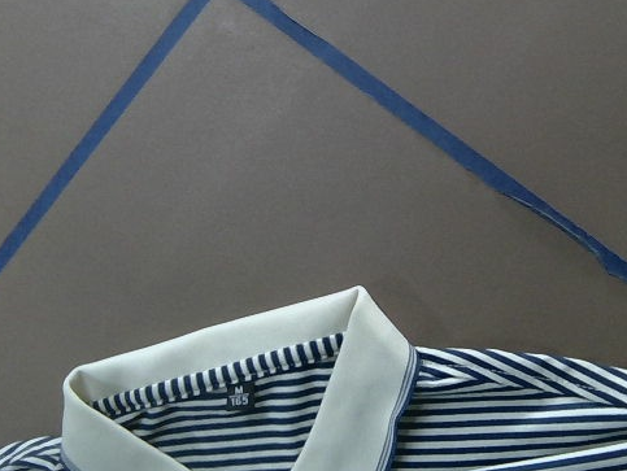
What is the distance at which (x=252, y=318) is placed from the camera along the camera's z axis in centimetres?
29.2

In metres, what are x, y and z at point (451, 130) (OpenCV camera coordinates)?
(0.069, -0.052, 0.299)

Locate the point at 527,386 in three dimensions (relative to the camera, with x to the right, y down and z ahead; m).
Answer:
(0.096, 0.067, 0.262)

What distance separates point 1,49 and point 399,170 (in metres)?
0.247

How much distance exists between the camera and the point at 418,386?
0.879ft

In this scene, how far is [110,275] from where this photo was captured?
1.079 ft

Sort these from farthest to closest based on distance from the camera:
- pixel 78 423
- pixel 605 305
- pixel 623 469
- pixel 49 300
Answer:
pixel 49 300 > pixel 78 423 > pixel 605 305 > pixel 623 469

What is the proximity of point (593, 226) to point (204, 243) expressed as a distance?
0.194 meters

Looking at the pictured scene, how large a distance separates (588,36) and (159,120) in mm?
225

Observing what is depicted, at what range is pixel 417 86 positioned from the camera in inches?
12.04

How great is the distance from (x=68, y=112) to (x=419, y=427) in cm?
25.8

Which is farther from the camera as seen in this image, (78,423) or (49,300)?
(49,300)

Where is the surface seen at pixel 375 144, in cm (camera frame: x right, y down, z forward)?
(3.2, -4.6, 30.7)

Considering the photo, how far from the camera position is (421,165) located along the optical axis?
30.0 cm

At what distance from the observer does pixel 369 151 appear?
30.7 cm

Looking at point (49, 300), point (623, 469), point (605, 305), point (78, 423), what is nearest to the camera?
point (623, 469)

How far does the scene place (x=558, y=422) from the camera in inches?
10.09

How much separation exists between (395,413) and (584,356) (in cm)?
9.2

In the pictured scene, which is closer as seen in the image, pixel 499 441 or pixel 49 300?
pixel 499 441

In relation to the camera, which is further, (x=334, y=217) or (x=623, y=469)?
(x=334, y=217)

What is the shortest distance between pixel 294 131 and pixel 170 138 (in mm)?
69

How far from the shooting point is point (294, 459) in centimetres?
28.2

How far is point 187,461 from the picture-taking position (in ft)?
0.965
